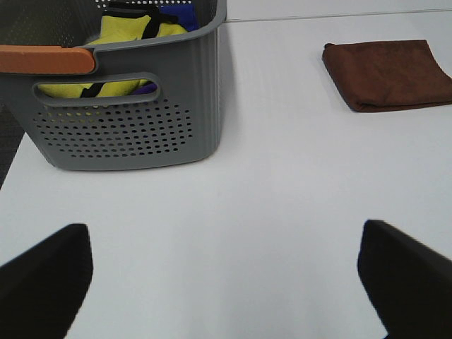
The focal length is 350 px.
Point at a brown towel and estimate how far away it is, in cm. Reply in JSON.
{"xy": [378, 75], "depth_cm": 51.1}
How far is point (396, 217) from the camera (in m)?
0.384
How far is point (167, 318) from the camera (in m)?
0.327
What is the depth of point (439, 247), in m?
0.355
